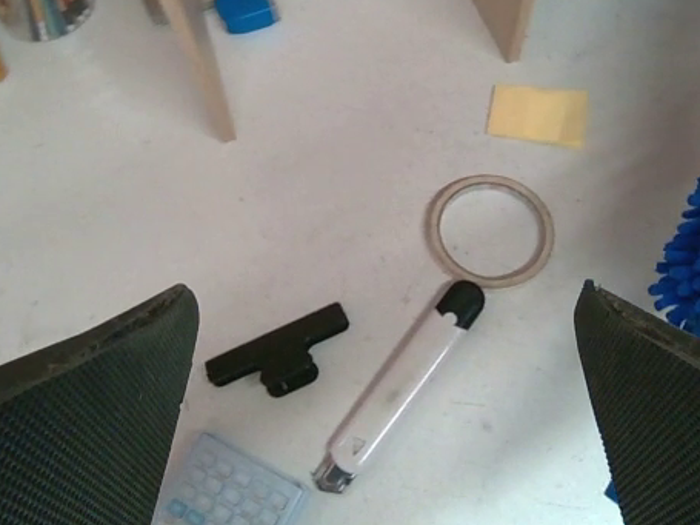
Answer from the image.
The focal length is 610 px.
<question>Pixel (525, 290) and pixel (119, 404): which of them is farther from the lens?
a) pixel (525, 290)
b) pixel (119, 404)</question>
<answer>a</answer>
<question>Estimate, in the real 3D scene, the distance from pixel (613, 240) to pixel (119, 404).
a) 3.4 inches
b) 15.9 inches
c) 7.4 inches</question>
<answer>b</answer>
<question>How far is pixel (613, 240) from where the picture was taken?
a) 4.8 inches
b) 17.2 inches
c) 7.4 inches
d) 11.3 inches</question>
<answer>b</answer>
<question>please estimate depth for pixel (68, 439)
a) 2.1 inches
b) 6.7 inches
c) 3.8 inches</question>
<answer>c</answer>
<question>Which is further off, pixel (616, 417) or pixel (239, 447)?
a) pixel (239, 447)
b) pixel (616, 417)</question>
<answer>a</answer>
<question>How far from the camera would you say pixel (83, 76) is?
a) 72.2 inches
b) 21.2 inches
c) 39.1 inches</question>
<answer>b</answer>
